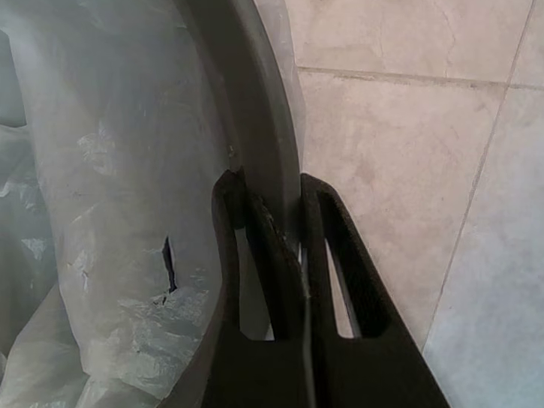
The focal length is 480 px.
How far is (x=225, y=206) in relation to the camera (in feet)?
0.393

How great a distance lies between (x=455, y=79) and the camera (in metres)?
0.417

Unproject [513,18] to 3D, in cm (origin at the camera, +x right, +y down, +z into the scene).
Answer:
(19.7, -15.1, 40.0)

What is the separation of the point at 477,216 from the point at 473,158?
66mm

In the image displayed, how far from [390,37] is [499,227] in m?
0.240

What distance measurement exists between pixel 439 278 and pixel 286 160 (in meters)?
0.440

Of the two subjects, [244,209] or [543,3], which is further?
[543,3]

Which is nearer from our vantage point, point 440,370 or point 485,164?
point 485,164

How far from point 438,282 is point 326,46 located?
28.3cm

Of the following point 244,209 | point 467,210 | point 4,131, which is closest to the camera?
point 244,209

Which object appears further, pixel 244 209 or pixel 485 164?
pixel 485 164

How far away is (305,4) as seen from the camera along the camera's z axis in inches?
14.23

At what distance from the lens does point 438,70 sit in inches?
16.13

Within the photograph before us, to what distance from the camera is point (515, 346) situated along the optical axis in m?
0.593

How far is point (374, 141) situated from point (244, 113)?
12.84 inches

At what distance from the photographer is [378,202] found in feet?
1.498

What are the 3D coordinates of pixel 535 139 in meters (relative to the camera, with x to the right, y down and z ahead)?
(0.248, -0.061, 0.464)

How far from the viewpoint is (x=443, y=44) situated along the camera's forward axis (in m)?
0.399

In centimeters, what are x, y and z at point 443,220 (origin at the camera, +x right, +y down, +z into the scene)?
(16.9, 1.6, 48.2)

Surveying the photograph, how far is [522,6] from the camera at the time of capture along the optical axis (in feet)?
1.296

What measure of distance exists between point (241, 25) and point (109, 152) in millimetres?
85

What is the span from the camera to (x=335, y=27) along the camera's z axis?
0.374 meters

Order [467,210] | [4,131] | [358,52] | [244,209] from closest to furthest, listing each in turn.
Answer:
1. [244,209]
2. [4,131]
3. [358,52]
4. [467,210]
